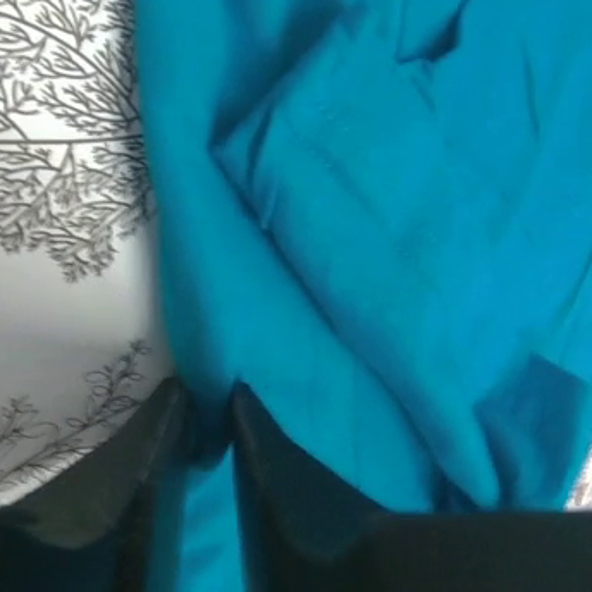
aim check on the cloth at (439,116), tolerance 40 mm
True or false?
false
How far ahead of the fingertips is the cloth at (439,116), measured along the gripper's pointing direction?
approx. 49 mm
